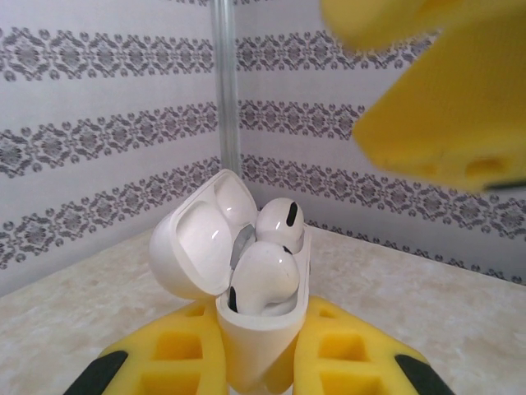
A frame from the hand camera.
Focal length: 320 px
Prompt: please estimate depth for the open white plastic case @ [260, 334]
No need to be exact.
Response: It's about 7 cm away.

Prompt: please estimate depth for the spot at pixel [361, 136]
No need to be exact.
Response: It's about 8 cm away.

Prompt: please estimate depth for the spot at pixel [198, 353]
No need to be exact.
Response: It's about 7 cm away.

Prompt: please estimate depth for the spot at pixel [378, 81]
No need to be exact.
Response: It's about 58 cm away.

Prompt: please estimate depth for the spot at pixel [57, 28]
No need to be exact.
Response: It's about 49 cm away.

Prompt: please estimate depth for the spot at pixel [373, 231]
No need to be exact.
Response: It's about 68 cm away.

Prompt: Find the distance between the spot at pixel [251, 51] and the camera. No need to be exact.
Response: Depth: 71 cm.

